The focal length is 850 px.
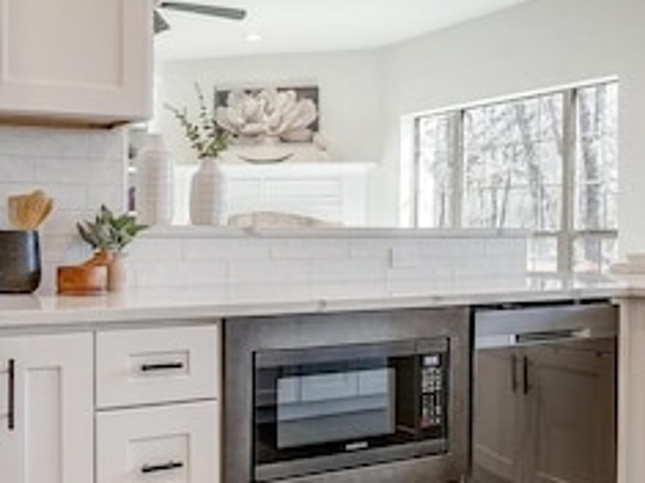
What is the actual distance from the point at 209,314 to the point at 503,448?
1037 millimetres

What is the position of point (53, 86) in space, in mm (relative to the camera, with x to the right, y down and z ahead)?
(-702, -404, 2190)

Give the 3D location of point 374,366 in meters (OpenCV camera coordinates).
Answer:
(0.14, 0.34, 2.30)

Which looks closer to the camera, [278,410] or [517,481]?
[278,410]

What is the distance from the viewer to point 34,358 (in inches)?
72.8

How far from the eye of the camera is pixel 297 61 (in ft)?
25.5

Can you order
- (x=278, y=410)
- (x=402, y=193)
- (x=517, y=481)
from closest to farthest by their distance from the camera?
(x=278, y=410) → (x=517, y=481) → (x=402, y=193)

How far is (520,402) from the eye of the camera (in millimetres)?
2549

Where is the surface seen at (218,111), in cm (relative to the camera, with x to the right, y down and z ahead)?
(-93, -116, 748)

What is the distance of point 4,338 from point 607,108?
4720mm

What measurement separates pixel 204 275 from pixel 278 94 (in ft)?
16.5

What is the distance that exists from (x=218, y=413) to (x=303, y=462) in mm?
284

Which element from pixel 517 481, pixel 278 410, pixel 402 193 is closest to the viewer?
pixel 278 410

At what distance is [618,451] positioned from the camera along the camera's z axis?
2.77 m

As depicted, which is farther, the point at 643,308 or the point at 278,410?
the point at 643,308

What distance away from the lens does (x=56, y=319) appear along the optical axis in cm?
185

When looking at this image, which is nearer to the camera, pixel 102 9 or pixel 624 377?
pixel 102 9

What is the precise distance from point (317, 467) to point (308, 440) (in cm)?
7

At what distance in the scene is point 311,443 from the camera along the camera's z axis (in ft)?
7.25

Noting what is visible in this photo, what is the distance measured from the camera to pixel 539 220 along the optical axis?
626cm

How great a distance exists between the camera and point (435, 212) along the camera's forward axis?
7382mm

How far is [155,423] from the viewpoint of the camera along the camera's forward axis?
78.4 inches

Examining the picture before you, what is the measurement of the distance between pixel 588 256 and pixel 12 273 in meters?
4.42
